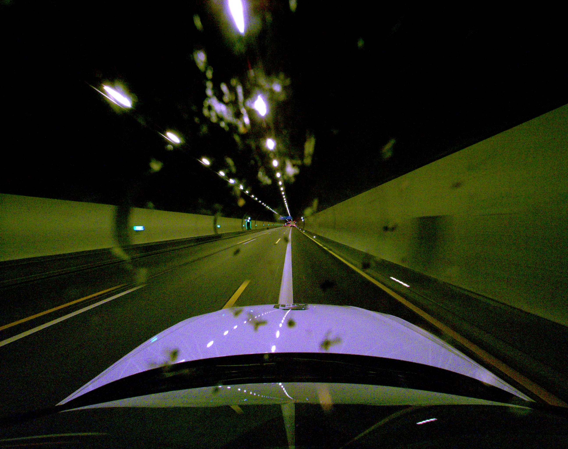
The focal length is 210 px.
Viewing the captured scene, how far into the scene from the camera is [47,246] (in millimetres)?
11134

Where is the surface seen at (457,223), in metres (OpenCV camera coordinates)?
(3.96, 0.01, 4.99)

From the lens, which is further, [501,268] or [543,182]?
[501,268]

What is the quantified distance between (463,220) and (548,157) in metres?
1.86

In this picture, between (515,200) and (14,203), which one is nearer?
(515,200)

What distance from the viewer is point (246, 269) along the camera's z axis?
723 cm

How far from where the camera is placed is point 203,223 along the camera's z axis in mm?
31292

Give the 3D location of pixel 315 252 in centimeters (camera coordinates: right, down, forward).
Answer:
(152, 158, 1180)

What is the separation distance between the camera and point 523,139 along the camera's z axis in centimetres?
345

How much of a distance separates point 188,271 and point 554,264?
8.17 meters

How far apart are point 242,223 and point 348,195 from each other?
46.0m

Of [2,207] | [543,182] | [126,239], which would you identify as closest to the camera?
[543,182]

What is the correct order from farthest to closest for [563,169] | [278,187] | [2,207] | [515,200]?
[278,187] > [2,207] > [515,200] > [563,169]

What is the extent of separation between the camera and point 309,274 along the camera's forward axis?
634cm

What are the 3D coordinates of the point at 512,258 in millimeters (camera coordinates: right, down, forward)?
(3878, 598, 3678)

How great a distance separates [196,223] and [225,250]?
18.5 meters

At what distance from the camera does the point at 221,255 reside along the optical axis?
10433 millimetres

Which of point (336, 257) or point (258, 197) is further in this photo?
point (258, 197)

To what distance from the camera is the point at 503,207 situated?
3.93 metres

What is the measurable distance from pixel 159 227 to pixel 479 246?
76.9 ft

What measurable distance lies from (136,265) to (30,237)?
743 centimetres

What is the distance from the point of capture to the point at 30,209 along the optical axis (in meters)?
10.5

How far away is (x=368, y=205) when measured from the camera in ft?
34.6
